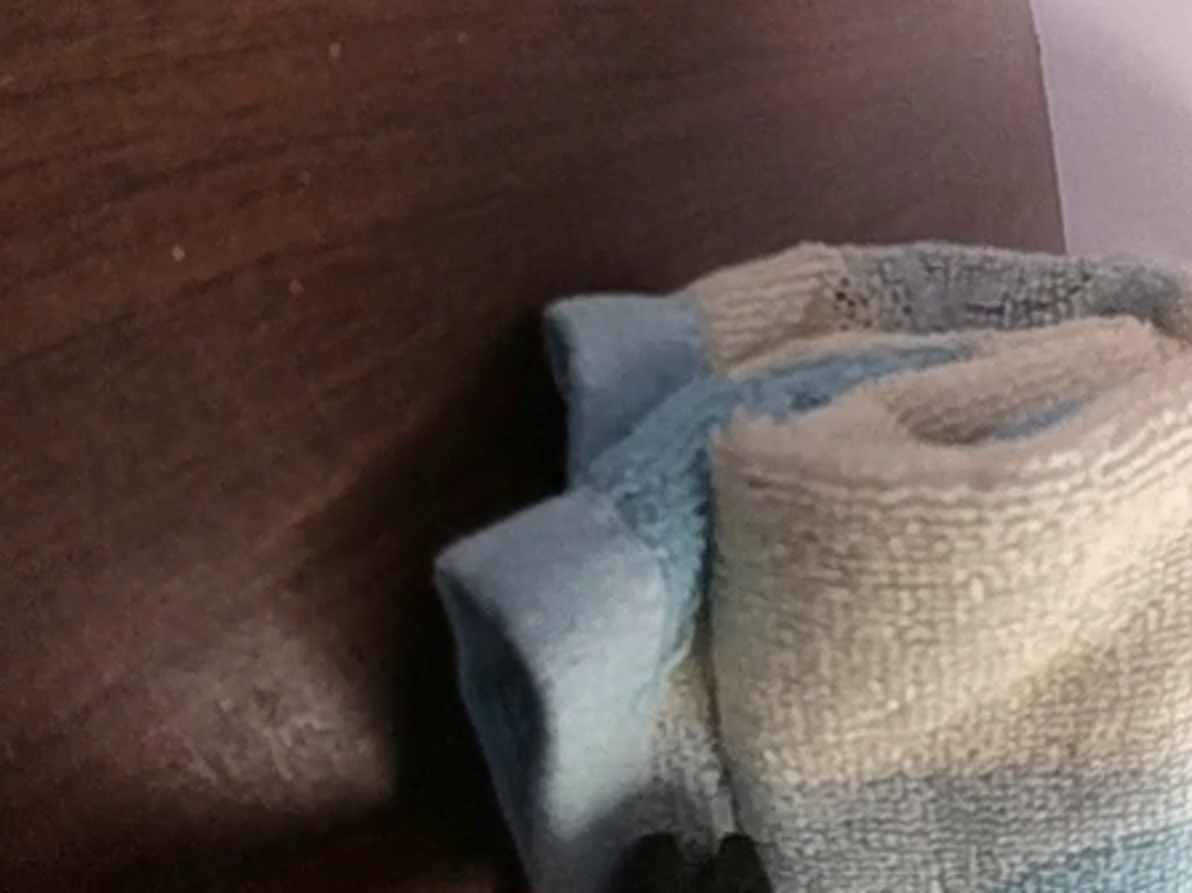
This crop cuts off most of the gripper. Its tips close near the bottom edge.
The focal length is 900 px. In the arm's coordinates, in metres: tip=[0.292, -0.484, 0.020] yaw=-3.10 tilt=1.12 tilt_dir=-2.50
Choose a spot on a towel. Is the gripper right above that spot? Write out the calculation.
Towel: pixel (897, 590)
Spot straight below the gripper: (696, 875)
Offset right in the image ≈ -0.015 m, ignoring height (the point only appears right of the landing spot because of the viewpoint)
Offset up in the image ≈ 0.036 m
Image right, in the arm's axes = (cos(yaw), sin(yaw)) = (cos(-3.10), sin(-3.10)) = (-0.999, -0.042)
Image up, in the arm's axes = (-sin(yaw), cos(yaw)) = (0.042, -0.999)
Move = offset right × image right + offset up × image up = -0.015 × (-0.999, -0.042) + 0.036 × (0.042, -0.999) = (0.016, -0.035) m
New position = tip + move = (0.292, -0.484) + (0.016, -0.035) = (0.308, -0.519) m
Distance to move = √(0.016² + (-0.035)²) = 0.038 m
Lined up (within 0.02 m)? 0.038 ≥ 0.02, so no
